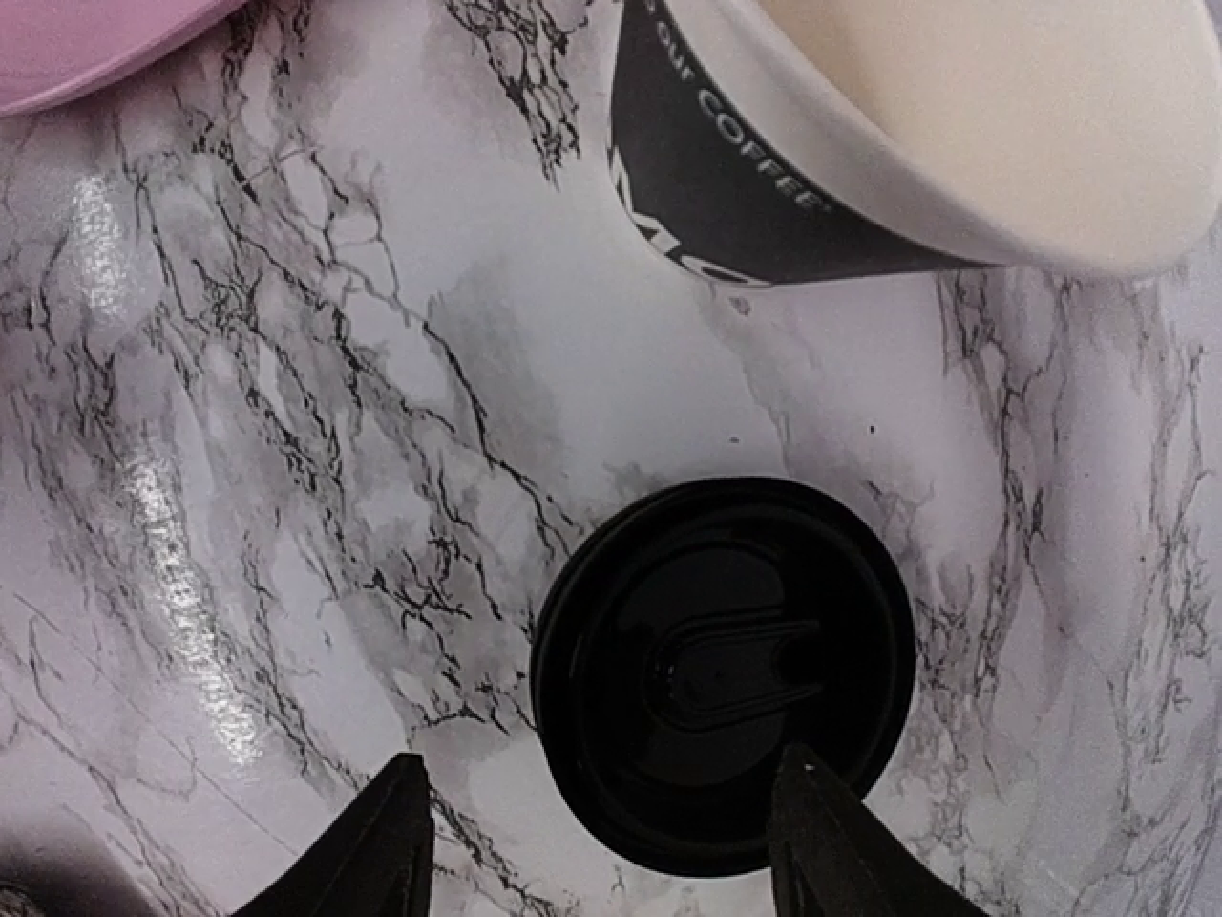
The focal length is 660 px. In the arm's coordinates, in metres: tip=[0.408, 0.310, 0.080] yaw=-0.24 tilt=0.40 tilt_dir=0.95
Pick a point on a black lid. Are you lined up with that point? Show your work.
Black lid: pixel (728, 625)
Going straight down, the gripper lands at: (567, 671)
Error right in the picture ≈ 0.040 m
Error up in the picture ≈ 0.006 m
Picture right, in the arm's axes = (cos(yaw), sin(yaw)) = (cos(-0.24), sin(-0.24)) = (0.971, -0.238)
Picture up, in the arm's axes = (-sin(yaw), cos(yaw)) = (0.238, 0.971)
Move = error right × picture right + error up × picture up = 0.040 × (0.971, -0.238) + 0.006 × (0.238, 0.971) = (0.040, -0.004) m
Target = tip + move = (0.408, 0.310) + (0.040, -0.004) = (0.448, 0.306) m
Length of the move = √(0.040² + (-0.004)²) = 0.040 m
Lined up (within 0.02 m)? 0.040 ≥ 0.02, so no
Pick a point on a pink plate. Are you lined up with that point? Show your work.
Pink plate: pixel (90, 58)
Going straight down, the gripper lands at: (567, 671)
Error right in the picture ≈ -0.131 m
Error up in the picture ≈ 0.160 m
Picture right, in the arm's axes = (cos(yaw), sin(yaw)) = (cos(-0.24), sin(-0.24)) = (0.971, -0.238)
Picture up, in the arm's axes = (-sin(yaw), cos(yaw)) = (0.238, 0.971)
Move = error right × picture right + error up × picture up = -0.131 × (0.971, -0.238) + 0.160 × (0.238, 0.971) = (-0.089, 0.187) m
Target = tip + move = (0.408, 0.310) + (-0.089, 0.187) = (0.319, 0.497) m
Length of the move = √((-0.089)² + 0.187²) = 0.207 m
Lined up (within 0.02 m)? 0.207 ≥ 0.02, so no
